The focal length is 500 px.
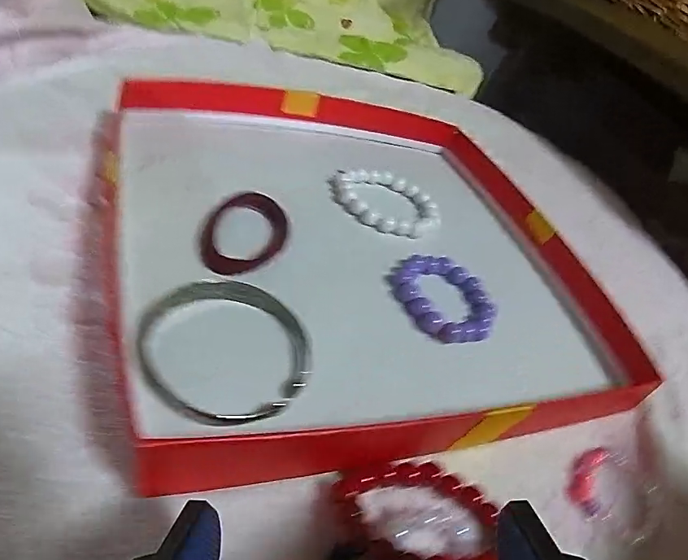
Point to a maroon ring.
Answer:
(242, 231)

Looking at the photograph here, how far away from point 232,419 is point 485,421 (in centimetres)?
8.7

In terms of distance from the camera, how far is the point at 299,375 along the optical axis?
0.179m

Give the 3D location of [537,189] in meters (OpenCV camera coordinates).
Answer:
(0.193, -0.098, 0.476)

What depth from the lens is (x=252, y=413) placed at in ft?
0.531

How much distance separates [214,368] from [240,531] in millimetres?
59

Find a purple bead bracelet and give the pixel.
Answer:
[444, 298]

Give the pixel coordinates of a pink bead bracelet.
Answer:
(592, 480)

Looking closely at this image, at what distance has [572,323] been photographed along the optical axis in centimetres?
28.7

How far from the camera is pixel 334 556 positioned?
138 mm

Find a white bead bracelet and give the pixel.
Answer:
(385, 200)

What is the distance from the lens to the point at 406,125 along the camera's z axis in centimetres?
39.0

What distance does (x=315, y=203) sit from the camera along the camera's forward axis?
277 mm

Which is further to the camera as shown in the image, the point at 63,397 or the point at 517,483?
the point at 517,483

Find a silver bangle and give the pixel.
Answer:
[225, 354]

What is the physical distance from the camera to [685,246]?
2.425 feet

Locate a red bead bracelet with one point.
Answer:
[415, 525]

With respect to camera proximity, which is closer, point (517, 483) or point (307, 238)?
point (517, 483)

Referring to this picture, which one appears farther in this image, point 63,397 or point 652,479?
point 652,479

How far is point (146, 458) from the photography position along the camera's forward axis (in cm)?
11.5

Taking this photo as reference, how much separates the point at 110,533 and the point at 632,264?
486 mm

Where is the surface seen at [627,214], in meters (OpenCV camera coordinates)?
(0.371, -0.103, 0.585)

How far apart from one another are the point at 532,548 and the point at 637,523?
0.154 meters
